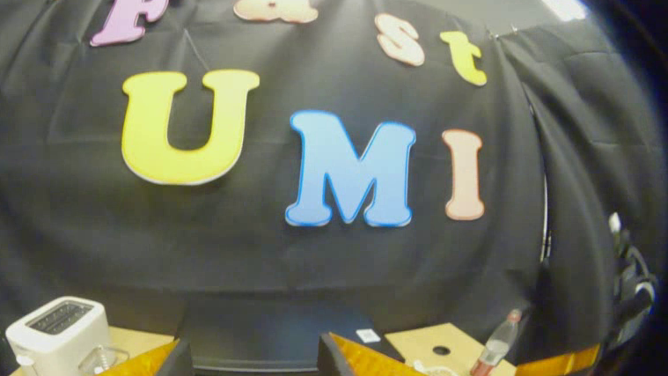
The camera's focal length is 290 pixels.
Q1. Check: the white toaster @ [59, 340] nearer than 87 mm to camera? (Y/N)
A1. N.

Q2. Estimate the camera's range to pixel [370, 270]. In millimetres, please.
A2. 690

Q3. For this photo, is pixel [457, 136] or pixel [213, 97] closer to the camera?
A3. pixel [213, 97]

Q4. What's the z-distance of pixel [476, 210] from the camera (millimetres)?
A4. 825

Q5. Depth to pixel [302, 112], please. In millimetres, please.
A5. 658

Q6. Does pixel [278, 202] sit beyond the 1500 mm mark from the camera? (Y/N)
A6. N.

